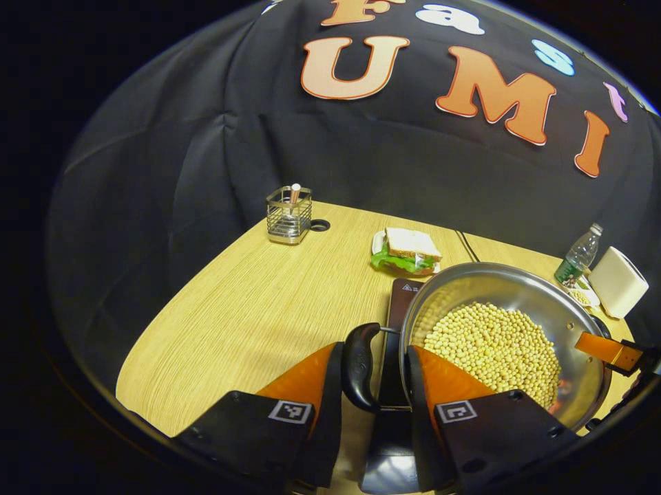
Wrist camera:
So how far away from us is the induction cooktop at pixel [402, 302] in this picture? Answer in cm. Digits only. 26.7
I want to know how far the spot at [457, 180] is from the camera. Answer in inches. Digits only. 20.9
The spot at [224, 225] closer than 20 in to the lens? No
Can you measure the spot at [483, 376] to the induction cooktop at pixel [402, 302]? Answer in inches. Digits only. 6.0
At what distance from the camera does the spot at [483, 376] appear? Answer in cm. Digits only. 13.0
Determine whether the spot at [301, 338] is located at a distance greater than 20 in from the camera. No
